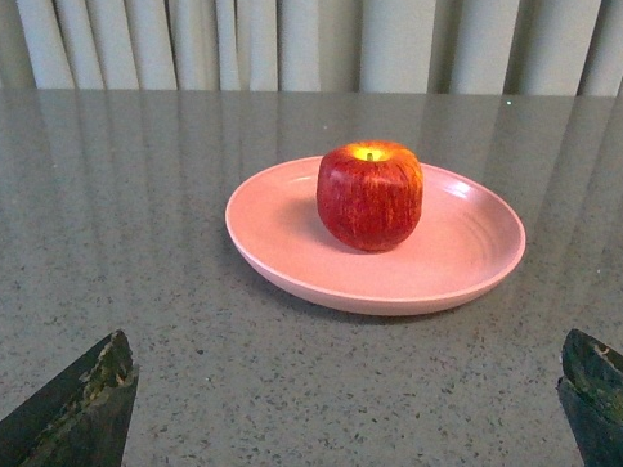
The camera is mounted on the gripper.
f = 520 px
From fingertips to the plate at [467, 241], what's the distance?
approximately 27.6 centimeters
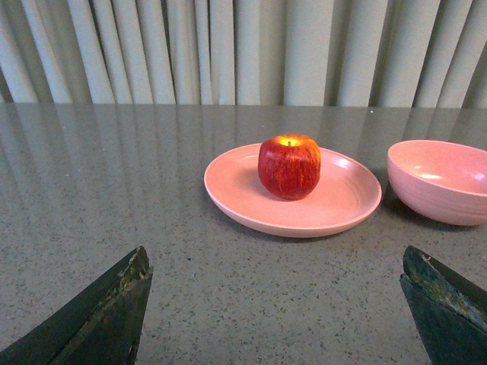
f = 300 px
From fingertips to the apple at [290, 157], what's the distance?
approximately 21.6 centimeters
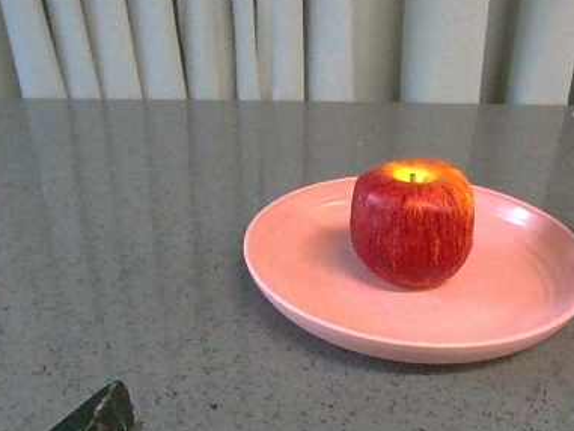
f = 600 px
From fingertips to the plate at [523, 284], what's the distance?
approximately 27.0 centimeters
